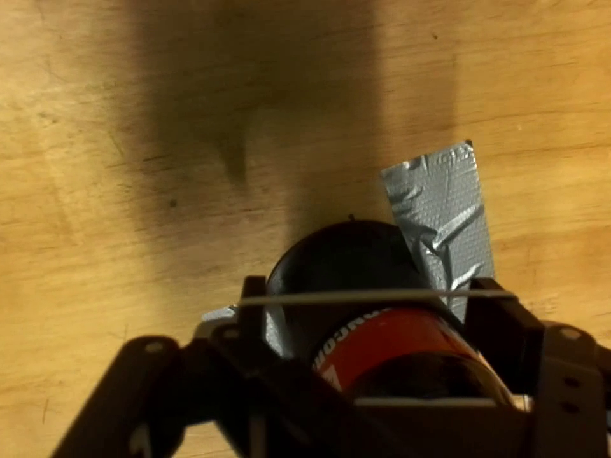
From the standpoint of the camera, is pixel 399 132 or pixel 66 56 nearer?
pixel 66 56

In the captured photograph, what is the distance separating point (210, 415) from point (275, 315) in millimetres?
131

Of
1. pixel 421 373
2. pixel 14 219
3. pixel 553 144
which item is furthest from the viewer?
pixel 553 144

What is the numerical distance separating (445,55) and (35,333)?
253mm

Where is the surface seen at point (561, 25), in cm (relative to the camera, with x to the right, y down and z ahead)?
(11.9, -9.5, 22.4)

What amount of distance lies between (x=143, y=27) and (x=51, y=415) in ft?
0.726

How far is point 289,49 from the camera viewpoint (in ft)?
0.693

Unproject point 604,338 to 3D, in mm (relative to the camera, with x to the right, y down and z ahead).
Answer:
(184, 68, 298)

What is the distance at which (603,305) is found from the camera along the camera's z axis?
0.289 metres

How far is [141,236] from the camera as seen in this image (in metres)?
0.234

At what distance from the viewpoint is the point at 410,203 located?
24.8cm

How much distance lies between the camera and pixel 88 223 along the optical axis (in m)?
0.228

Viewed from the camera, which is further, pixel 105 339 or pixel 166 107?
pixel 105 339

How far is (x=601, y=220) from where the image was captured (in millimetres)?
267

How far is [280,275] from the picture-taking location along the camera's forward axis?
0.242m

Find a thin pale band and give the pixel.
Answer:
[356, 296]

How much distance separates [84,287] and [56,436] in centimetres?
10.4

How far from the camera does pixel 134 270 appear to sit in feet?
0.789
